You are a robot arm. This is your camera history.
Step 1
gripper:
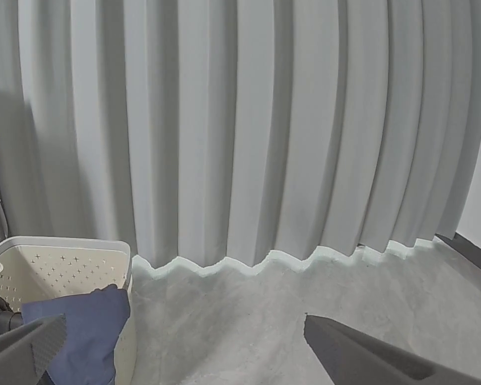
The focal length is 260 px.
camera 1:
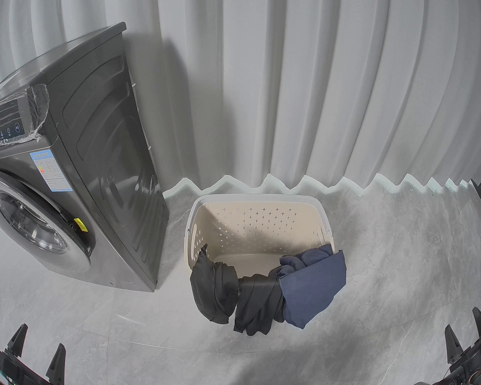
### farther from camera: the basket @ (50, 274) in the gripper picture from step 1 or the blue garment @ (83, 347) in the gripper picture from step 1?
The basket.

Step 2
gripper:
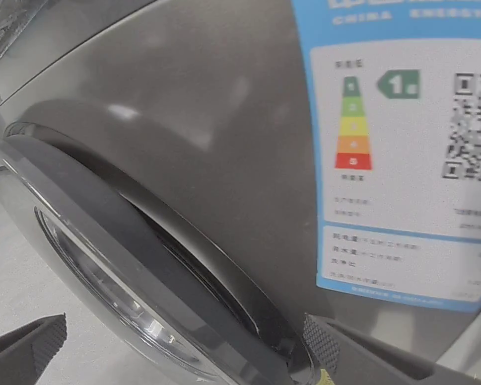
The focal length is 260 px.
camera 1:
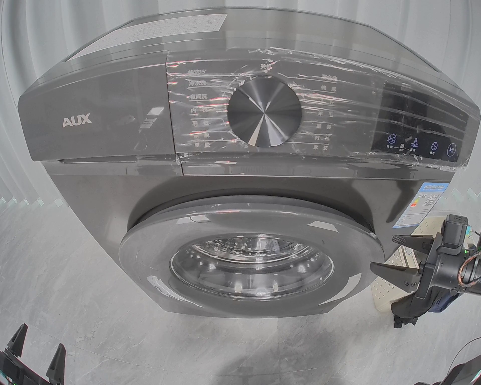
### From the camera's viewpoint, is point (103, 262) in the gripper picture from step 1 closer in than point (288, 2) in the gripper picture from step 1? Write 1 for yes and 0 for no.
1

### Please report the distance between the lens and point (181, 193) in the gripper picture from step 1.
~977 mm.

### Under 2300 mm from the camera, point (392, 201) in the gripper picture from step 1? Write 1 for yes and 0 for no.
1

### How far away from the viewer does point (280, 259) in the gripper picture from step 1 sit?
~1175 mm.

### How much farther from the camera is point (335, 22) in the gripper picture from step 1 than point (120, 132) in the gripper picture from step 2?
710 mm.

